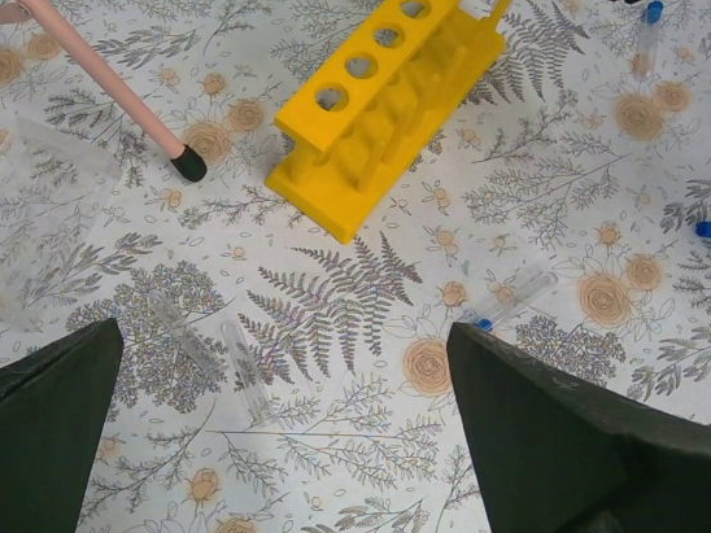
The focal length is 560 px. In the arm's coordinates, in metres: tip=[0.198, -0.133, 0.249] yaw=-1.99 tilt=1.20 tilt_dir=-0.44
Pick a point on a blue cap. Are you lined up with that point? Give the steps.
Blue cap: pixel (710, 231)
Spot straight below the gripper: (261, 407)
Gap right in the image ≈ 0.350 m
Gap up in the image ≈ 0.138 m
Image right, in the arm's axes = (cos(yaw), sin(yaw)) = (cos(-1.99), sin(-1.99)) = (-0.407, -0.913)
Image up, in the arm's axes = (-sin(yaw), cos(yaw)) = (0.913, -0.407)
Move = gap right · image right + gap up · image up = 0.350 · (-0.407, -0.913) + 0.138 · (0.913, -0.407) = (-0.016, -0.376) m
Goal = tip + move = (0.198, -0.133) + (-0.016, -0.376) = (0.182, -0.509) m
Length of the move = √((-0.016)² + (-0.376)²) = 0.376 m
Lined up (within 0.02 m)? 0.376 ≥ 0.02, so no
